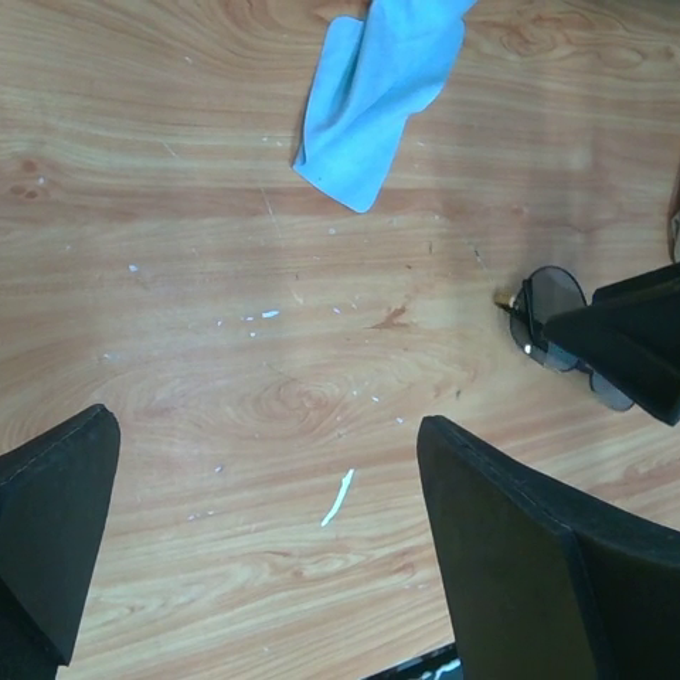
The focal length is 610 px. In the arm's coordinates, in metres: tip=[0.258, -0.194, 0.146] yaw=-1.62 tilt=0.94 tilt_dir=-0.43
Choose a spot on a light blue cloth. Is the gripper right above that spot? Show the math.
Light blue cloth: at (387, 57)
Going straight down, the gripper lands at: (130, 377)
Gap right in the picture ≈ 0.125 m
Gap up in the picture ≈ 0.161 m
Picture right, in the arm's axes = (cos(yaw), sin(yaw)) = (cos(-1.62), sin(-1.62)) = (-0.049, -0.999)
Picture up, in the arm's axes = (-sin(yaw), cos(yaw)) = (0.999, -0.049)
Move = gap right × picture right + gap up × picture up = 0.125 × (-0.049, -0.999) + 0.161 × (0.999, -0.049) = (0.155, -0.133) m
New position = tip + move = (0.258, -0.194) + (0.155, -0.133) = (0.413, -0.327) m
Distance to move = √(0.155² + (-0.133)²) = 0.204 m
Lined up (within 0.02 m)? 0.204 ≥ 0.02, so no
